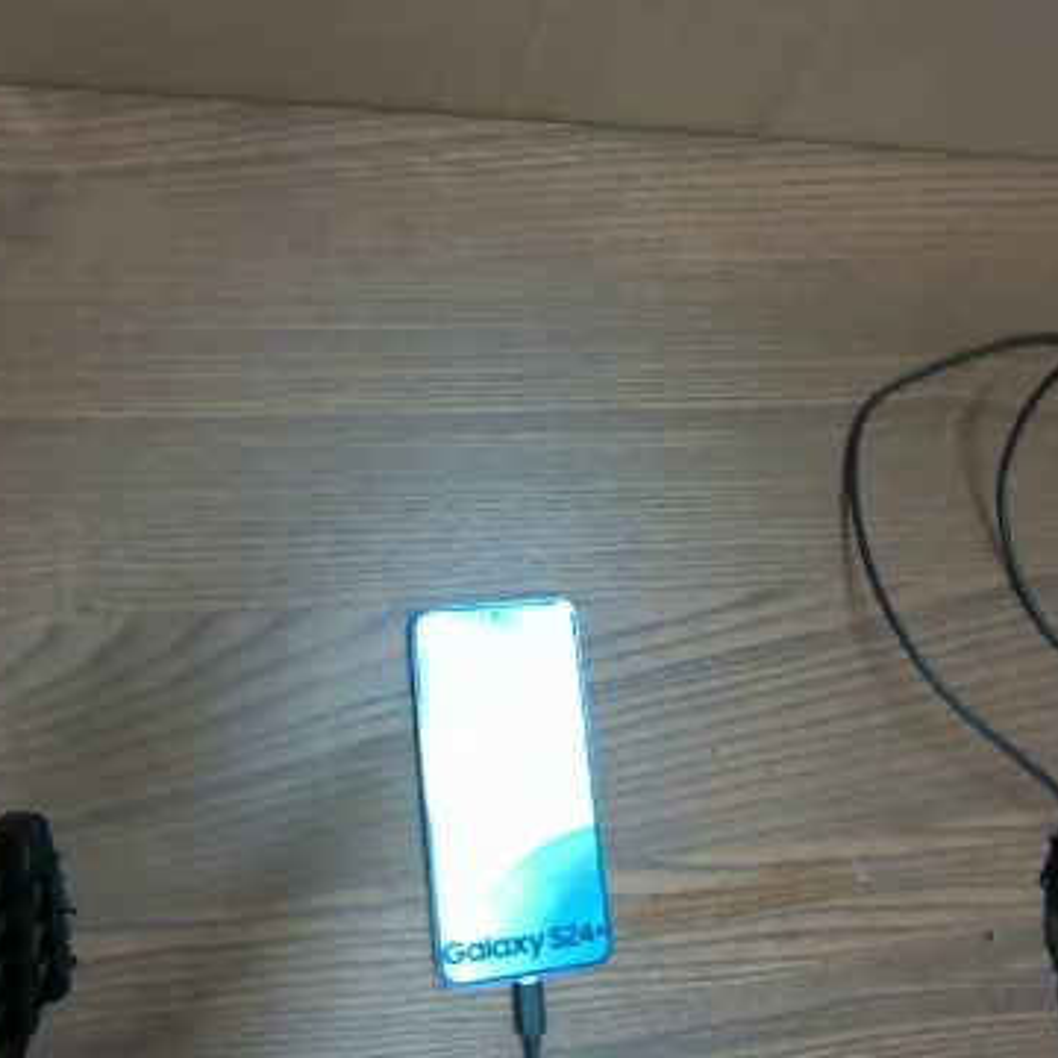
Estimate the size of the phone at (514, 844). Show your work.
Actual span: about 15.8 cm
Opposite edges: (493, 603), (527, 977)
Span in pixels = sqrt((527 - 493)^2 + (977 - 603)^2) = 376 px
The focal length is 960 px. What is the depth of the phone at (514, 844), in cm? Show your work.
Distance from the camera = focal length * actual span / span in pixels = 960 * 15.8 / 376 = 40.3 cm
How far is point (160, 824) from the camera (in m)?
0.386
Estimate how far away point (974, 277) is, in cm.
54.7
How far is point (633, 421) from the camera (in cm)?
47.6
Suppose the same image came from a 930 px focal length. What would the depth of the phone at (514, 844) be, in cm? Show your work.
Distance from the camera = focal length * actual span / span in pixels = 930 * 15.8 / 376 = 39.1 cm
